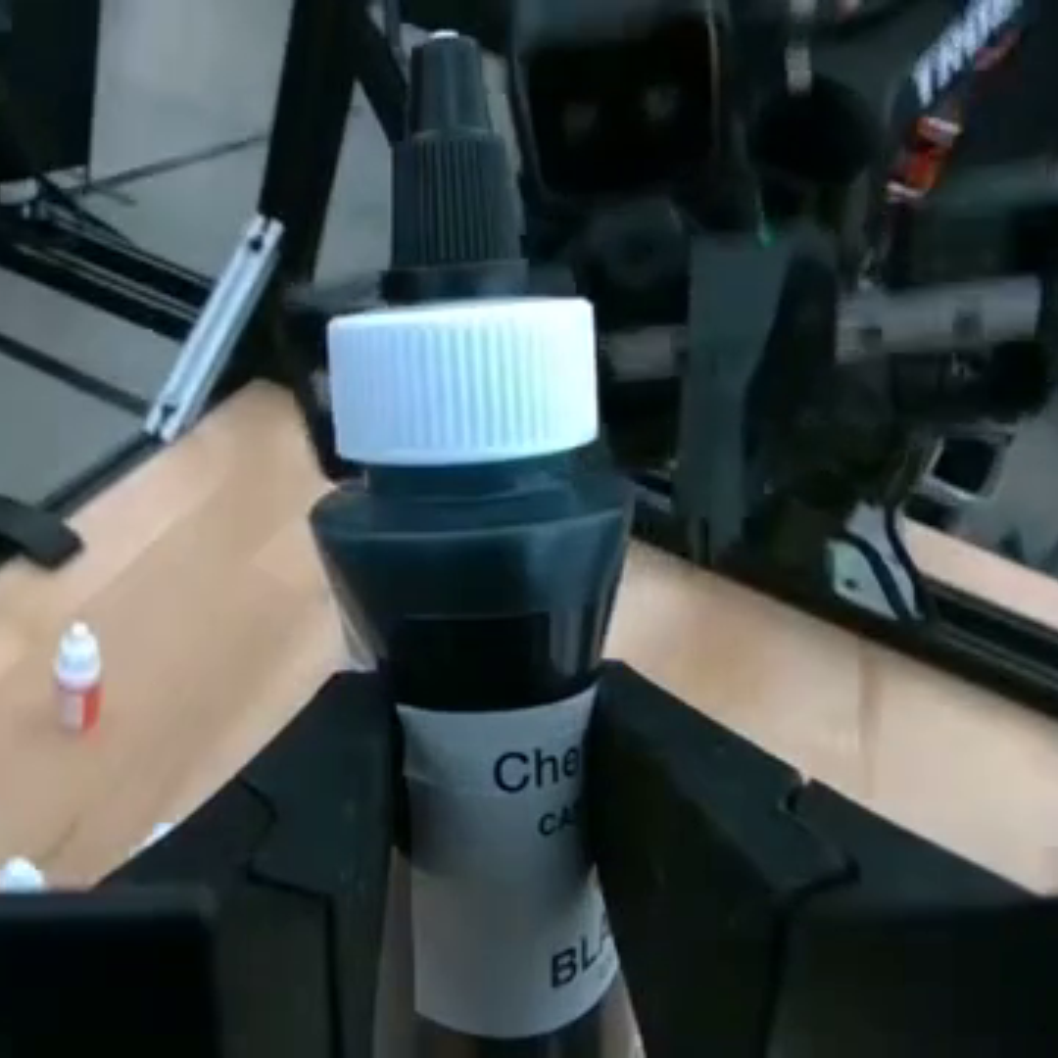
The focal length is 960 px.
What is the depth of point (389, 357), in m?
0.087
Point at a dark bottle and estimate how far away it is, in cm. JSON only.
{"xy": [477, 530], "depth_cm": 8.7}
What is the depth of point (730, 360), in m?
0.192
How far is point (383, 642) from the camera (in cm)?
9.4
